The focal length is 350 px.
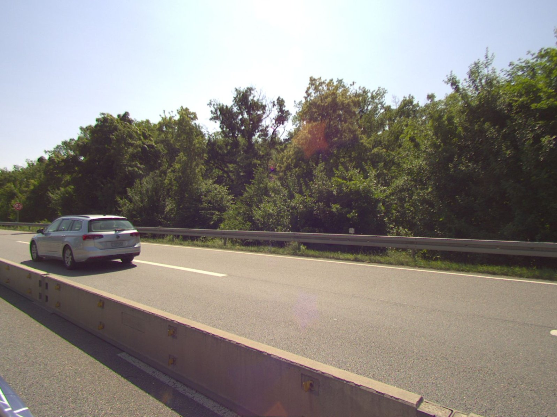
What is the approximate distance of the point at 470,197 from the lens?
1114 cm

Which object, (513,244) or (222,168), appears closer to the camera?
(513,244)

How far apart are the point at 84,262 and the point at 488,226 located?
11.1m

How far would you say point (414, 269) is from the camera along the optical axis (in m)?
8.78

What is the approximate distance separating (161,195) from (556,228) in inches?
914

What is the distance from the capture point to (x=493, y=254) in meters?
9.81

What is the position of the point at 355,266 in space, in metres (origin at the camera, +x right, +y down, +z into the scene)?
(2.07, 1.52, 9.39)

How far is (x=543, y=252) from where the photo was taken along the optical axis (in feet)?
25.8

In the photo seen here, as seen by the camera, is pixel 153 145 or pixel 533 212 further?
pixel 153 145

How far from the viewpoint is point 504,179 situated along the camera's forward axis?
31.4ft

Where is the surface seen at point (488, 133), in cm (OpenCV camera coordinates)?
(671, -232, 1129)

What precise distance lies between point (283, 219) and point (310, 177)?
2879 millimetres

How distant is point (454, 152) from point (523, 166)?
1845mm

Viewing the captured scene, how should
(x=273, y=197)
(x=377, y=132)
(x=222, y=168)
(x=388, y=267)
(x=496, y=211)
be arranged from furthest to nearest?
(x=222, y=168) → (x=377, y=132) → (x=273, y=197) → (x=496, y=211) → (x=388, y=267)

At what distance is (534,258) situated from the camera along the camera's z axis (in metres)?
9.65

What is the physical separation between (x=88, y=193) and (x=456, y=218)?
32.3 metres

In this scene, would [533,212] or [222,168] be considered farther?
[222,168]

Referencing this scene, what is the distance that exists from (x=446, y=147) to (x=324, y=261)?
5311mm

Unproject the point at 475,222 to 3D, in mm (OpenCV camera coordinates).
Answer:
(5972, 408, 10766)

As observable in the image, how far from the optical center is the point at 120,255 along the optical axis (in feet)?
24.5

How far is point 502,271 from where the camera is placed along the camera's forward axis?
8.09 m

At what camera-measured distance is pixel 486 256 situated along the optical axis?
9846 millimetres

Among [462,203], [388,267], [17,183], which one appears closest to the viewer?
[388,267]
